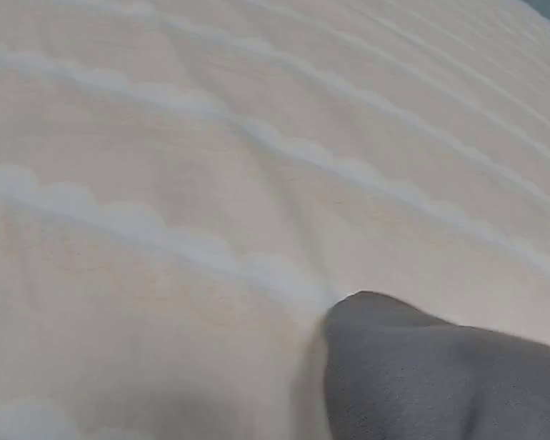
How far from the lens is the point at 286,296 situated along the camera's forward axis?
14.0cm

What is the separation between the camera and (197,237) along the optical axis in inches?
5.80

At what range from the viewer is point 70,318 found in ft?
0.388

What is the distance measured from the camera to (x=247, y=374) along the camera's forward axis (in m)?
0.119

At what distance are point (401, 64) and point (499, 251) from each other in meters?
0.183

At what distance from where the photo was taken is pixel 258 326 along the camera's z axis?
0.426 feet

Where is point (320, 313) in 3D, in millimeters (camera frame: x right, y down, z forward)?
(16, 35, 138)

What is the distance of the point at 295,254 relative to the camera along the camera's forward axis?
0.152 meters

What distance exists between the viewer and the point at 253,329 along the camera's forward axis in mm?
129

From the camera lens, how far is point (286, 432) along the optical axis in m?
0.109

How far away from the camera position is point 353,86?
246mm

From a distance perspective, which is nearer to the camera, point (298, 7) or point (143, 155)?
point (143, 155)

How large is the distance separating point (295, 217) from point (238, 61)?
0.386ft

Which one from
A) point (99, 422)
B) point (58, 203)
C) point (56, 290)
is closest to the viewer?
point (99, 422)

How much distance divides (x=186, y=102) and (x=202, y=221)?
2.90 inches

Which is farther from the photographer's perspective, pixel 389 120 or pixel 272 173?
pixel 389 120

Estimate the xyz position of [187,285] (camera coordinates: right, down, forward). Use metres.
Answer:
(-0.032, 0.022, 0.134)

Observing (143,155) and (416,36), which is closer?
(143,155)

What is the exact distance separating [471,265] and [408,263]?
42 mm

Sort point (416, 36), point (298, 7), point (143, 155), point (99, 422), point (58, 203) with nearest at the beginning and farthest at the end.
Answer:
1. point (99, 422)
2. point (58, 203)
3. point (143, 155)
4. point (298, 7)
5. point (416, 36)

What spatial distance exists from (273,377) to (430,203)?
0.132m

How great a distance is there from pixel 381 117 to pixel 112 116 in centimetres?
15.3

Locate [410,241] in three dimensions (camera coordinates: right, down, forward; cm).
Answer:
(6.5, 0.9, 17.4)
